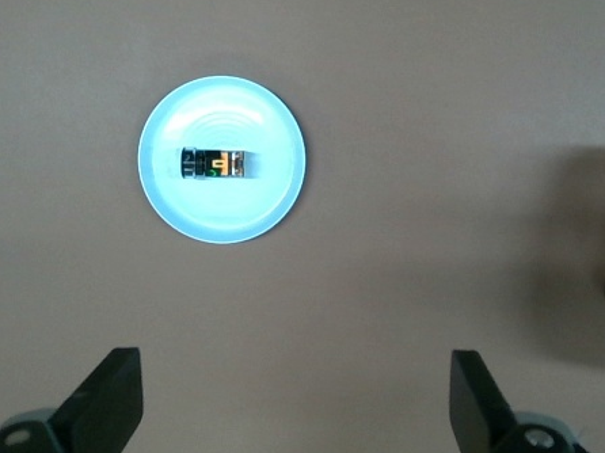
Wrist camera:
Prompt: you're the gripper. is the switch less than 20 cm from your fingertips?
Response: Nope

